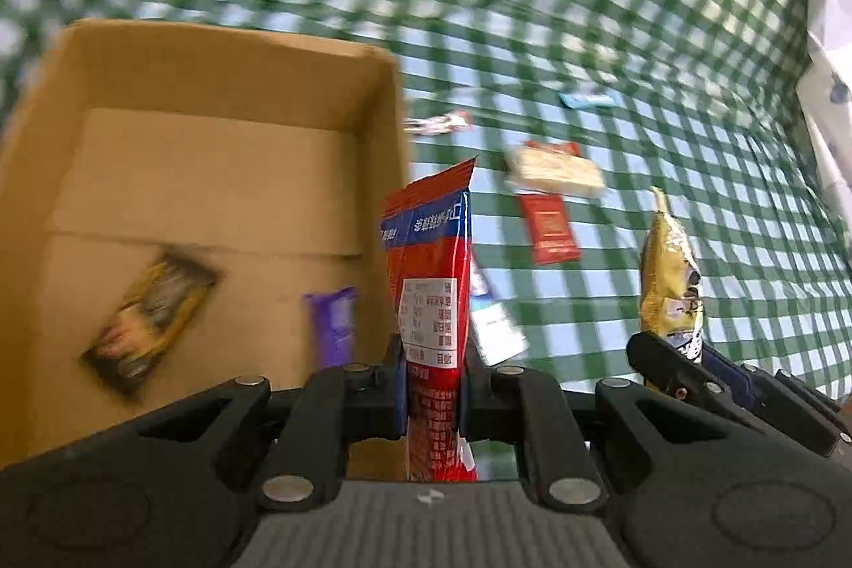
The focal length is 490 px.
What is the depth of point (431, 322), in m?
0.12
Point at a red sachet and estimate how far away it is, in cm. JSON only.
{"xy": [550, 227], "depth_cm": 48.9}
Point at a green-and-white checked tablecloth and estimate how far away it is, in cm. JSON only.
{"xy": [678, 53], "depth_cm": 72.2}
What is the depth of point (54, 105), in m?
0.28
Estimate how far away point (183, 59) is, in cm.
33.9
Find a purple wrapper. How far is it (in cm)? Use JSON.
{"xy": [332, 325], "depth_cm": 33.9}
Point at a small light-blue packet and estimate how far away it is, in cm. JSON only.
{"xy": [588, 99], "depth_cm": 61.9}
